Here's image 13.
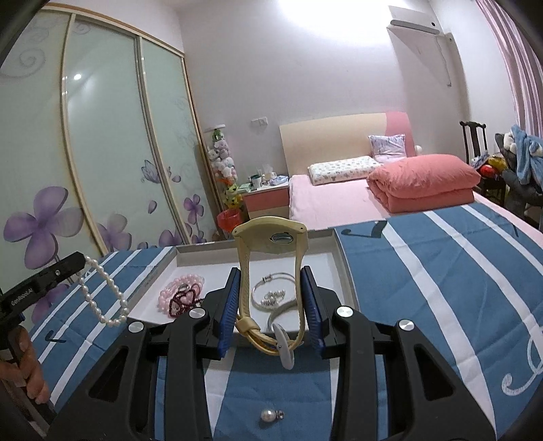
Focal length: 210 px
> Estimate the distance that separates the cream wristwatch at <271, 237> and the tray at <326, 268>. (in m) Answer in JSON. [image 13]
{"value_m": 0.206}
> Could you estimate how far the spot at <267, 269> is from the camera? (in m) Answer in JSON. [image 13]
{"value_m": 0.341}
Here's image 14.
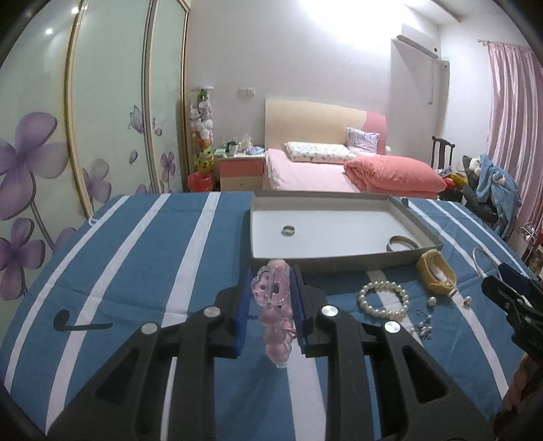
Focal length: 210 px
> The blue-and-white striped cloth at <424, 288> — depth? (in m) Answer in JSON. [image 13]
{"value_m": 0.208}
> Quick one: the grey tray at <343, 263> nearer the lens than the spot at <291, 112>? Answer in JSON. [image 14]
{"value": true}
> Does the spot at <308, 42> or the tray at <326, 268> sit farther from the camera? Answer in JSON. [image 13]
{"value": "spot at <308, 42>"}
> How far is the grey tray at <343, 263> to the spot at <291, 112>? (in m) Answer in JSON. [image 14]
{"value_m": 2.113}
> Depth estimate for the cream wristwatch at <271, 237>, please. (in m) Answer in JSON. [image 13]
{"value_m": 0.130}
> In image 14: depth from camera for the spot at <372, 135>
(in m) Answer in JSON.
{"value_m": 2.071}
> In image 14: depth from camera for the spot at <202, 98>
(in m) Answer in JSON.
{"value_m": 1.719}
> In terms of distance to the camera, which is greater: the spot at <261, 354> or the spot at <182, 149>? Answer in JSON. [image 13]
{"value": "spot at <182, 149>"}
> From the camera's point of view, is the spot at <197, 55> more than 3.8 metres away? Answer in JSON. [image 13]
{"value": false}
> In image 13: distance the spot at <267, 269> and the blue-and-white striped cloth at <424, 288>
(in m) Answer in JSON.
{"value_m": 0.245}
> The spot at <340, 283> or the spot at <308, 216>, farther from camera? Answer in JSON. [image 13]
{"value": "spot at <308, 216>"}
